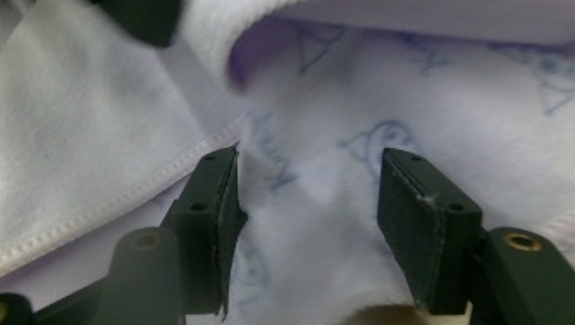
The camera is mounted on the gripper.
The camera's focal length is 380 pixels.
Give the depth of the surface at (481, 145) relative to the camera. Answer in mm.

about 111 millimetres

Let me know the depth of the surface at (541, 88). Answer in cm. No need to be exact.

about 13 centimetres

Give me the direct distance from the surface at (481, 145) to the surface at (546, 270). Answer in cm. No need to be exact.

about 5 centimetres

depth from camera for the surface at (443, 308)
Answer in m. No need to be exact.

about 0.08 metres

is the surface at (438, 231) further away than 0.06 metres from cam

yes

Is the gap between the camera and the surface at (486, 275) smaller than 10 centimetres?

yes

